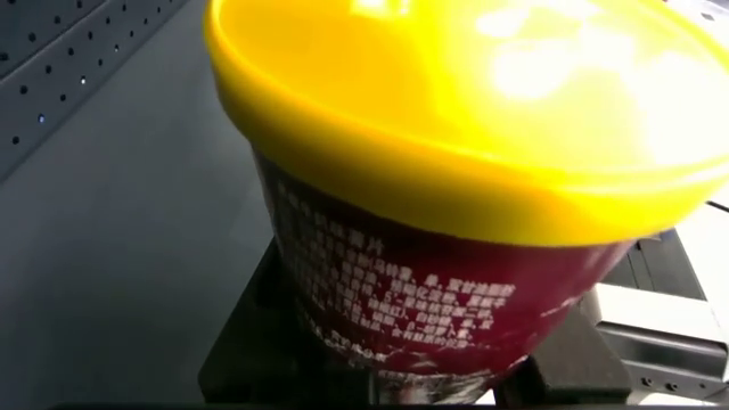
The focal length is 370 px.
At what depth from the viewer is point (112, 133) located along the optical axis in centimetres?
28.6

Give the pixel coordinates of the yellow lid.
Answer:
(478,103)

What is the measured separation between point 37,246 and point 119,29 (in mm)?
206

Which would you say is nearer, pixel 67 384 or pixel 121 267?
pixel 67 384

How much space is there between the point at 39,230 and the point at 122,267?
0.196ft

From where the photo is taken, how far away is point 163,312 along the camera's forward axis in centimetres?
21.5

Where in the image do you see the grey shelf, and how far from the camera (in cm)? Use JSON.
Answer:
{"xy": [114, 238], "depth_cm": 23.5}

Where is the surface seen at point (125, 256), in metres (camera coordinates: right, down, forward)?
(-0.148, 0.027, 0.230)

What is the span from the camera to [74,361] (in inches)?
7.62

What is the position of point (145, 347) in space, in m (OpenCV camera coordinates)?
(-0.120, 0.074, 0.203)

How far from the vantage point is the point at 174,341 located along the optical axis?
20.7 centimetres

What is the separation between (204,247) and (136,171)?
3.38 inches

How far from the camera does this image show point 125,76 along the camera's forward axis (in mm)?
328

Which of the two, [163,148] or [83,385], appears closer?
[83,385]

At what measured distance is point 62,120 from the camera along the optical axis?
0.279m

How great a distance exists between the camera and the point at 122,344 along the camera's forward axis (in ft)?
0.662

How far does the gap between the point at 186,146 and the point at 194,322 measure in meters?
0.144

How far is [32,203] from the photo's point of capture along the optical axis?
24.0cm

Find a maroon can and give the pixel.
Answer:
[422, 289]

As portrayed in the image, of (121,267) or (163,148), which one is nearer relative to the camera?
(121,267)
